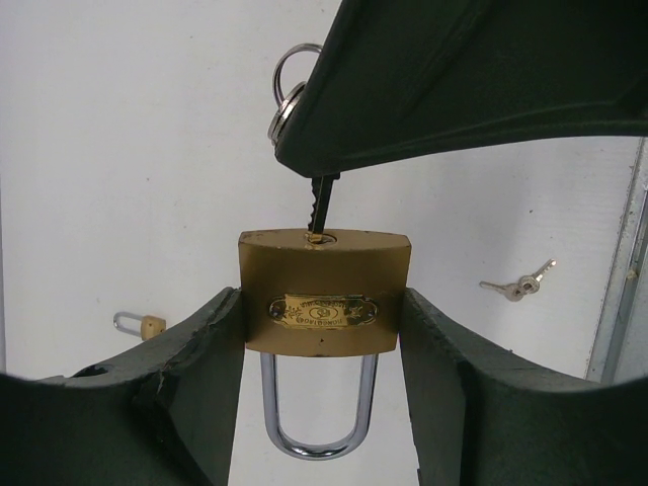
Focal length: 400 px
Seen from the camera, pixel (x=275, y=29) lies at a depth of 36.9 centimetres.
Seen from the camera, pixel (x=89, y=380) lies at a depth of 6.1 centimetres.
Seen from the camera, pixel (x=305, y=393) lies at a depth of 40.8 centimetres.
Seen from the camera, pixel (x=493, y=29) lies at a depth of 8.1 centimetres.
Seen from the camera, pixel (x=599, y=233) lies at a depth of 30.3 centimetres.
Seen from the camera, pixel (x=263, y=332) lies at a depth of 13.7 centimetres.
Seen from the camera, pixel (x=441, y=215) lies at a depth of 34.0 centimetres.
